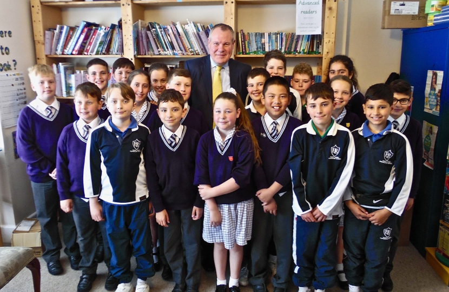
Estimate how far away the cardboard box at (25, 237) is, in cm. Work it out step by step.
Opposite edges: (36, 218), (36, 257)
Real size ≈ 29.6 cm
Size in the image = 257 - 218 = 39 px
Focal length ≈ 350 px
Depth = focal length * real size / size in the image = 350 * 29.6 / 39 = 265.6 cm
